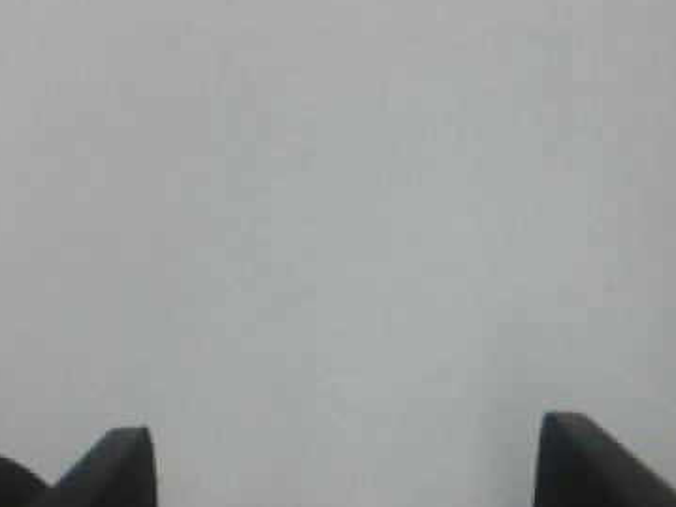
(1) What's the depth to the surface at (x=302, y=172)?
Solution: The surface at (x=302, y=172) sits about 33.3 cm away.
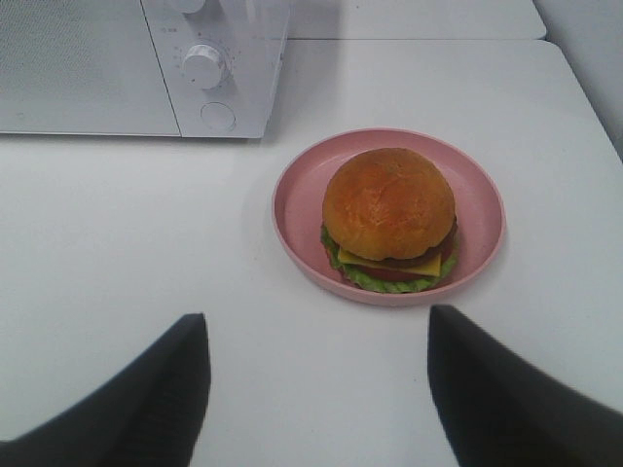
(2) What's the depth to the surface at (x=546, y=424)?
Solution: The surface at (x=546, y=424) sits about 7.1 cm away.
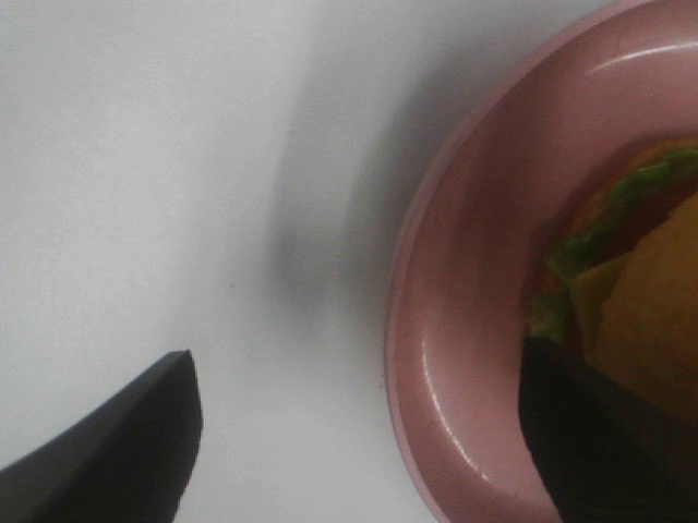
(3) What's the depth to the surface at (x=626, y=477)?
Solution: The surface at (x=626, y=477) sits about 8.1 cm away.
